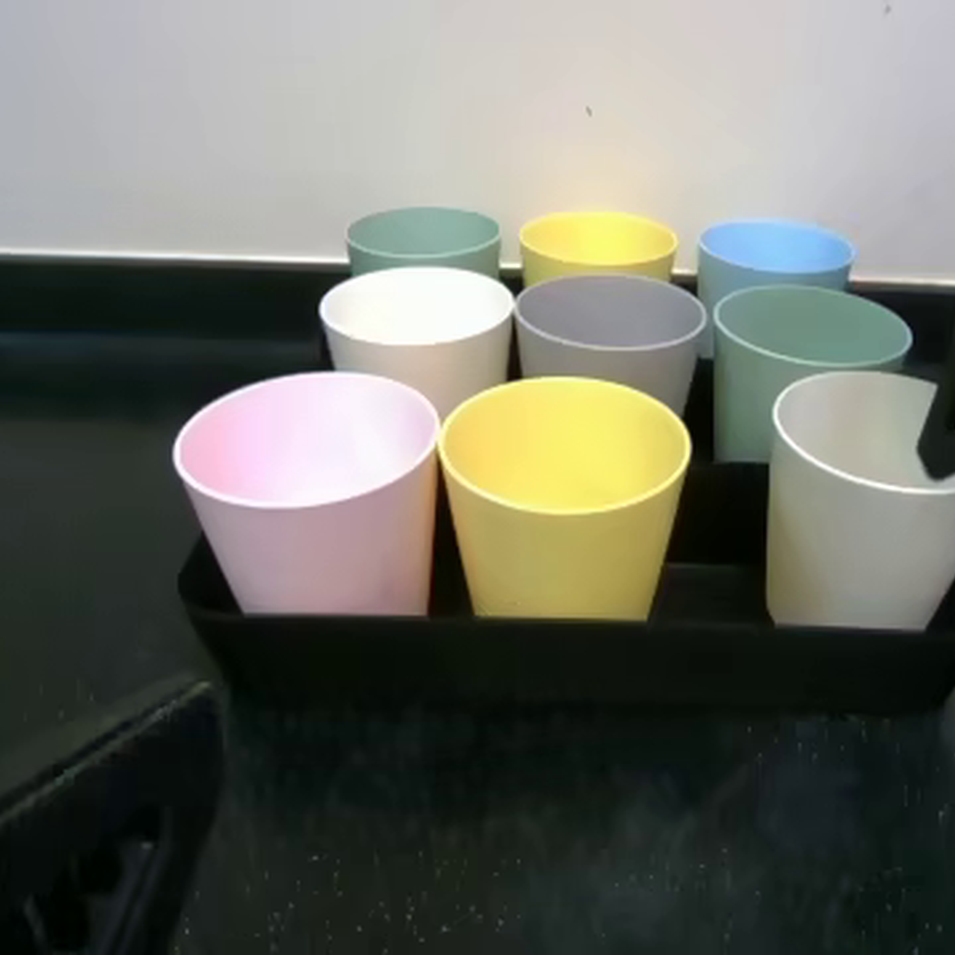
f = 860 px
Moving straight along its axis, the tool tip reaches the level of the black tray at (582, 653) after fourteen centimetres.
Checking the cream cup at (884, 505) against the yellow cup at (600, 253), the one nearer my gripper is the cream cup.
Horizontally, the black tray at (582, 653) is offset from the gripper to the left.
